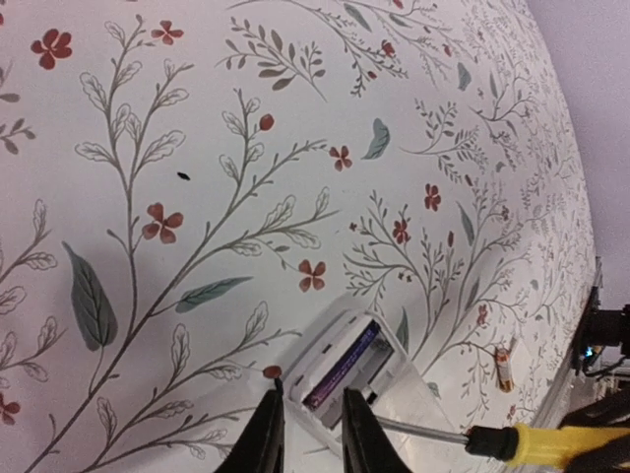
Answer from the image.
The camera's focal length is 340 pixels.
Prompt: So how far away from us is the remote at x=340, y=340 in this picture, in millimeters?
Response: About 128 mm.

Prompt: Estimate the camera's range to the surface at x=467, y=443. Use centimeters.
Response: About 10.1 cm.

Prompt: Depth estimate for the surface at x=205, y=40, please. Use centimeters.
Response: About 11.6 cm.

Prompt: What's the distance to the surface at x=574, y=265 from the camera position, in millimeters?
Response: About 384 mm.

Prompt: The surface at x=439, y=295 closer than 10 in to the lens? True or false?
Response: True.

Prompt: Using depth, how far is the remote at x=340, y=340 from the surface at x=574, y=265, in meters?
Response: About 0.449 m.

